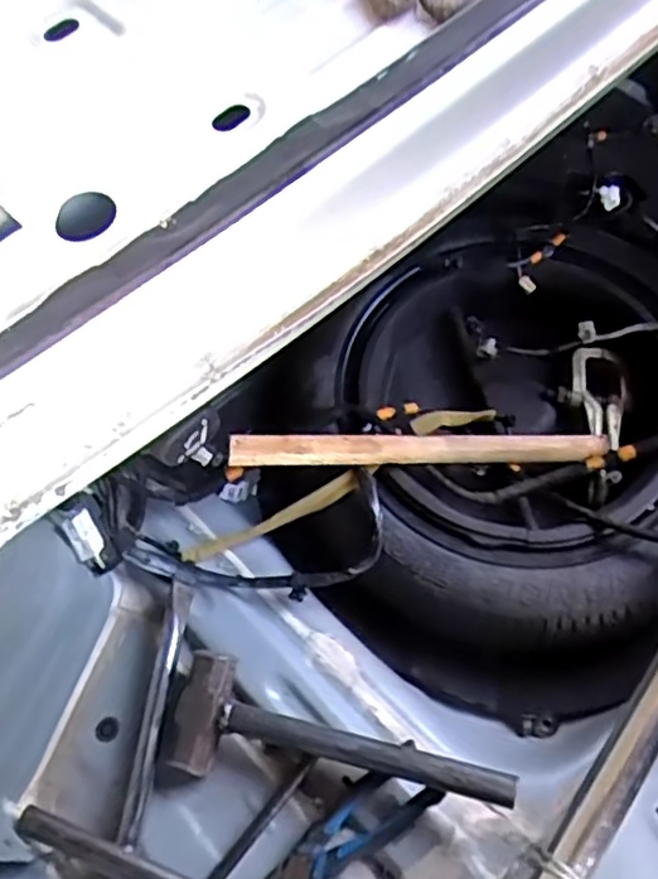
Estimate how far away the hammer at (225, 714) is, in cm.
68.2
